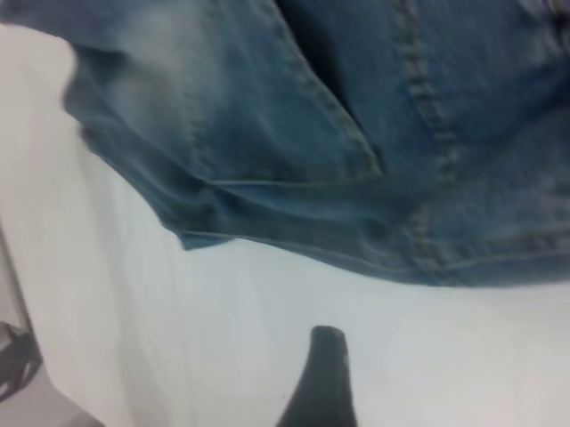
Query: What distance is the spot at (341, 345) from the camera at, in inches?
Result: About 5 inches from the camera.
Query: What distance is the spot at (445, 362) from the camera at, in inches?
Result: About 12 inches from the camera.
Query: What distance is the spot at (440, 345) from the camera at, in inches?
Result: About 12 inches from the camera.
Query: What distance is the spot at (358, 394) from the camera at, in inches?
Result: About 14 inches from the camera.
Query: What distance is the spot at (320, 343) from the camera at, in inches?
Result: About 5 inches from the camera.
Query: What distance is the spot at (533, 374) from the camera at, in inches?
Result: About 10 inches from the camera.
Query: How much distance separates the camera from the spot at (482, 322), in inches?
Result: I'd estimate 11 inches.
